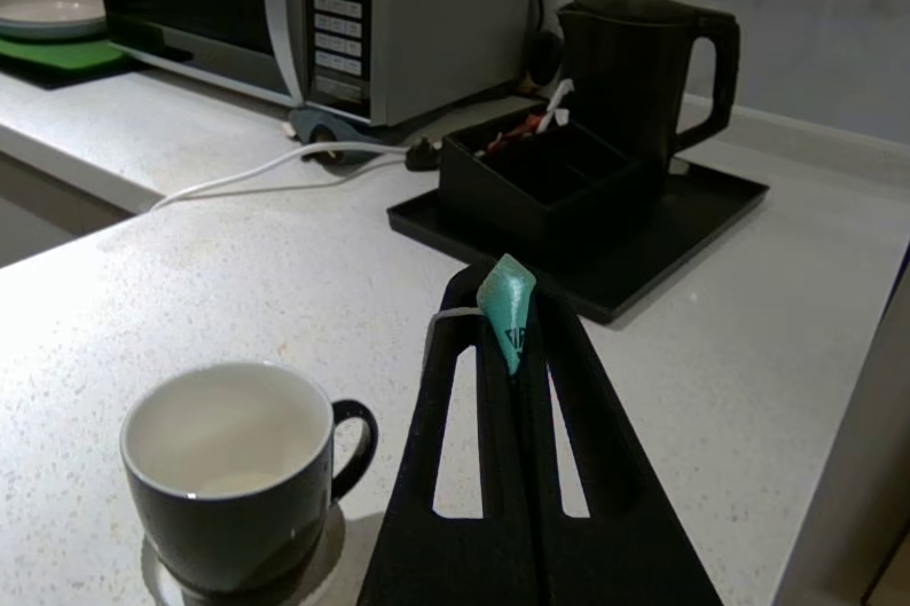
> Quick check: the cup at (232,426) wider than 20 cm? Write 1 for yes and 0 for no.
0
> Estimate how far from the lens the matte black kettle is. In centimetres, please.
69.5 cm.
